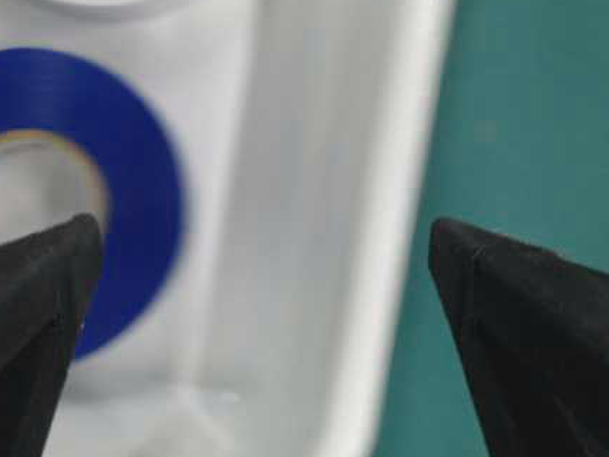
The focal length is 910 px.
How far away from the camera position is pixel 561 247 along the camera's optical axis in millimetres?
233

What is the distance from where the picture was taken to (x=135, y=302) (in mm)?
208

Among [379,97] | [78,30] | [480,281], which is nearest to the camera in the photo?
[480,281]

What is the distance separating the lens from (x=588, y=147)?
0.764 feet

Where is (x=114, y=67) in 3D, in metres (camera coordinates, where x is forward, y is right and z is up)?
(0.224, -0.048, 0.040)

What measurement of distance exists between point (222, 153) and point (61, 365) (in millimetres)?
94

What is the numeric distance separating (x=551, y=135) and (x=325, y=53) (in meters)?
0.061

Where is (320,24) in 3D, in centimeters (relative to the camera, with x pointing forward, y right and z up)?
(22.4, 0.4, 5.0)

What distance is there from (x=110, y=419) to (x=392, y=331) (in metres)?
0.074

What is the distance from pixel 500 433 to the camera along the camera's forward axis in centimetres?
13.7

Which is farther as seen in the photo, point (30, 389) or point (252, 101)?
point (252, 101)

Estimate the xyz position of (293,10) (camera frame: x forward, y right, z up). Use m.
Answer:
(0.226, -0.003, 0.055)

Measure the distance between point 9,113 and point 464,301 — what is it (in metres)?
0.116

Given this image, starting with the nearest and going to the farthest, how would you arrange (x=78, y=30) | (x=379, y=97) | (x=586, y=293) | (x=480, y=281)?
(x=586, y=293) < (x=480, y=281) < (x=379, y=97) < (x=78, y=30)

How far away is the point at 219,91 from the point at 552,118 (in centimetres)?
8.4

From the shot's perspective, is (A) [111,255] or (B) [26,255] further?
(A) [111,255]

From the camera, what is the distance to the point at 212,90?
226 millimetres

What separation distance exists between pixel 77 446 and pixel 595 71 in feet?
0.525

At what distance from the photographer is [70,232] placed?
0.147 m

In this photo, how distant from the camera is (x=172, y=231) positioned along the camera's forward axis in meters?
0.208

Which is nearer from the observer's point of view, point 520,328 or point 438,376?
point 520,328

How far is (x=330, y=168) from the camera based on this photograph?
0.210m

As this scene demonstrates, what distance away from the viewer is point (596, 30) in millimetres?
232
